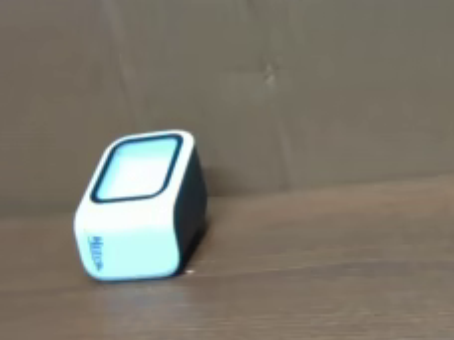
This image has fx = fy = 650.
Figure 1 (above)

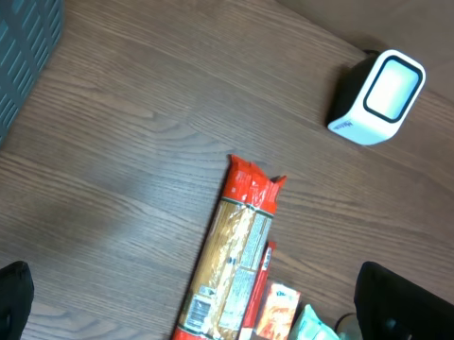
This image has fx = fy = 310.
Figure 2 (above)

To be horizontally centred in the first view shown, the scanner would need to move right.
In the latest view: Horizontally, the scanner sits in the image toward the right.
